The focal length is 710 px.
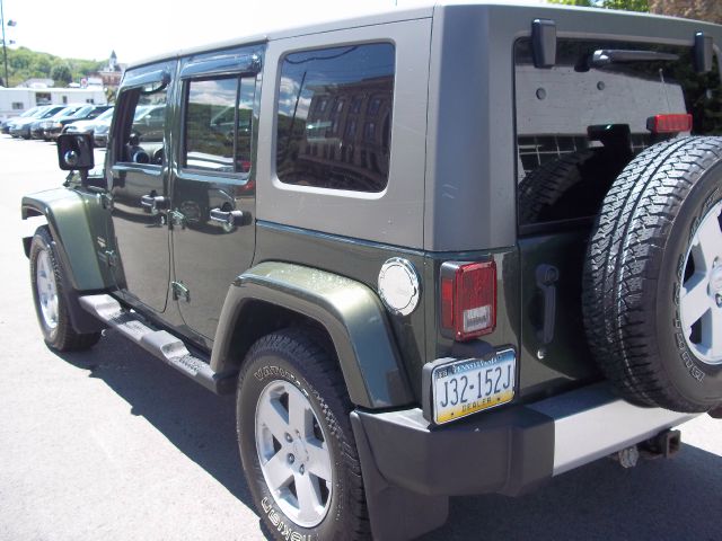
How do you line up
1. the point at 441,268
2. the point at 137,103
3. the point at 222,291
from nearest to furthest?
the point at 441,268, the point at 222,291, the point at 137,103

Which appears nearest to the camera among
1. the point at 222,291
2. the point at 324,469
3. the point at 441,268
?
the point at 441,268

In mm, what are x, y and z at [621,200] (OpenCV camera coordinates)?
(798, -216, 2174)

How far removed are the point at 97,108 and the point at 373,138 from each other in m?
32.7

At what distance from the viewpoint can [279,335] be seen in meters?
2.67

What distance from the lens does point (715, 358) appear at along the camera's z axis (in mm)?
2404

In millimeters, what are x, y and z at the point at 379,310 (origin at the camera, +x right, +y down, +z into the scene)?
(60, 130, 2291)

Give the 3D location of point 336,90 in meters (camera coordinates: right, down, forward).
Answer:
(-0.09, -0.64, 2.52)

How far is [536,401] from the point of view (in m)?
2.35

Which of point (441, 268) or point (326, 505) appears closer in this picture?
point (441, 268)

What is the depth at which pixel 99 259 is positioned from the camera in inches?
181

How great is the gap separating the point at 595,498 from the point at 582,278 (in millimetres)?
1457

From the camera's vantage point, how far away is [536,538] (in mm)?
2938

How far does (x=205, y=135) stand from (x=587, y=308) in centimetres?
197

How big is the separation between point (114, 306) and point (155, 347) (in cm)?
97

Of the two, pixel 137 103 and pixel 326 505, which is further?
pixel 137 103

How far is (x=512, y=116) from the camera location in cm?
218

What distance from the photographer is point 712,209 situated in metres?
2.24

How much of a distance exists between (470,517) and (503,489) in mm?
925

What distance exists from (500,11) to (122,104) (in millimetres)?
2950

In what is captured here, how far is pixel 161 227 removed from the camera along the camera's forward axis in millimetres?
3676

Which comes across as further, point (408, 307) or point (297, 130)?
point (297, 130)

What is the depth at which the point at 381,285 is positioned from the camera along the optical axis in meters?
2.29
